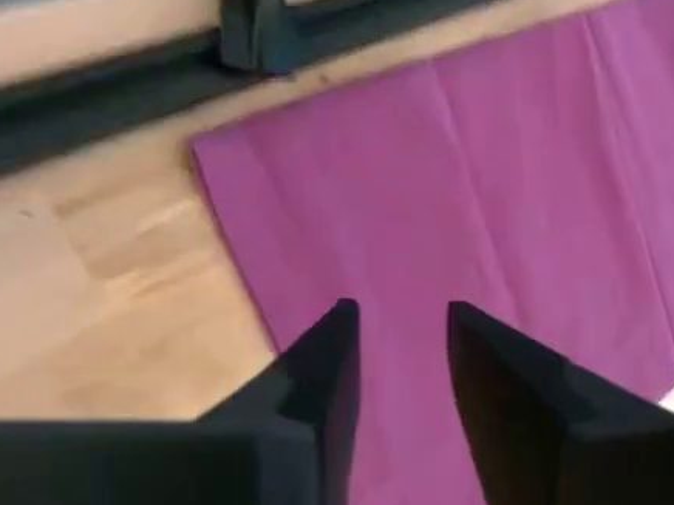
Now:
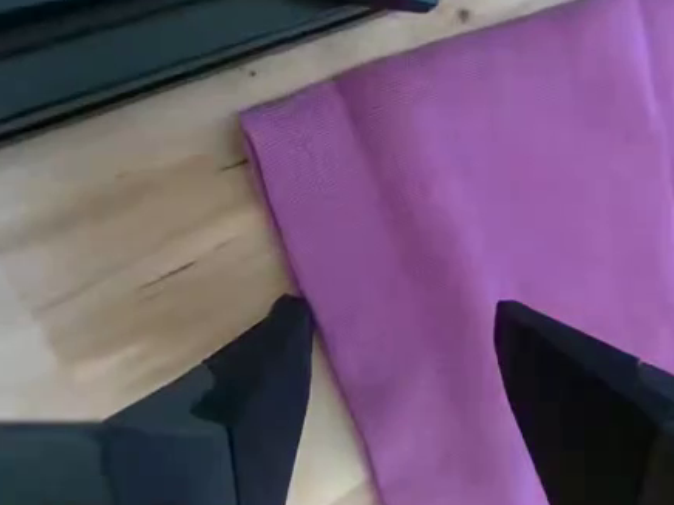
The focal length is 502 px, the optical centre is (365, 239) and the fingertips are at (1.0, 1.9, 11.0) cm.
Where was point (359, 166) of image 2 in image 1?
[261, 171]
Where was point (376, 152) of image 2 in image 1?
[273, 167]
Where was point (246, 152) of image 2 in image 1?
[193, 163]
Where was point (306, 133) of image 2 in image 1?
[230, 154]
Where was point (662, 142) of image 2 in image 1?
[461, 159]
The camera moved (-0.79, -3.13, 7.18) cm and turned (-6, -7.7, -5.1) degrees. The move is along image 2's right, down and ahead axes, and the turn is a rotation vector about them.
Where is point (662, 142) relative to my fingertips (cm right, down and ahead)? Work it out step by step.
Match in image 1: (461, 159)
Lens distortion: small
Corrected for the turn = (461, 159) rotated by (6, 7.7, 5.1) degrees = (546, 112)
Shift in x = 546 - 662 = -116 px
Pixels from centre = 546 - 365 = 181 px
Depth = (focal length * move right - pixels from centre * move ahead) / shift = (502 * (-0.79) - 181 * 7.18) / (-116) = (-396.58 - 1299.58) / (-116) = -1696.16 / (-116) = 14.6 cm
Right of the camera = (x - centre x) * depth / focal length = (662 - 365) * 14.6 / 502 = 8.6 cm
Down from the camera = (y - centre y) * depth / focal length = (142 - 239) * 14.6 / 502 = -2.8 cm
Offset = (right, down, depth) - fingertips = (8.6, -2.8, 14.6) - (1.0, 1.9, 11.0) = (7.6, -4.7, 3.6) cm
Would the fingertips close on that exact spot? no
